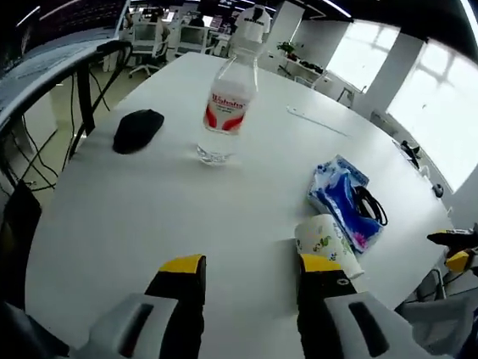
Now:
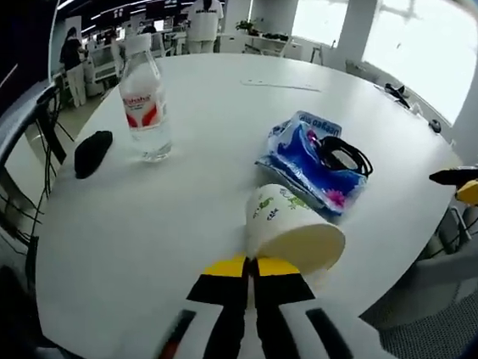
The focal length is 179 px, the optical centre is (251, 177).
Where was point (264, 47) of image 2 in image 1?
[297, 73]
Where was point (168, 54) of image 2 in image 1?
[207, 52]
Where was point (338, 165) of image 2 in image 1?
[365, 212]
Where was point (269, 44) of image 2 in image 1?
[303, 72]
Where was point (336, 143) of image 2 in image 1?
[364, 193]
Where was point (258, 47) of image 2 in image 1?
[291, 71]
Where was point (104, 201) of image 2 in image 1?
[149, 188]
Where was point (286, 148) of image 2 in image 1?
[331, 189]
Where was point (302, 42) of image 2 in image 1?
[335, 79]
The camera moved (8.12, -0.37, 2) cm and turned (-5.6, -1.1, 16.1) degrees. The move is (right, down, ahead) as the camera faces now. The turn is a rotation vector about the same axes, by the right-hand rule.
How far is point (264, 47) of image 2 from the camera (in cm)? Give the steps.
In image 1: (297, 73)
Lens distortion: too large to triangulate
Estimated depth ≈ 280.9 cm
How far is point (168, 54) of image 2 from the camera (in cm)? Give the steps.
In image 1: (207, 52)
Lens distortion: too large to triangulate
Estimated depth ≈ 201.4 cm
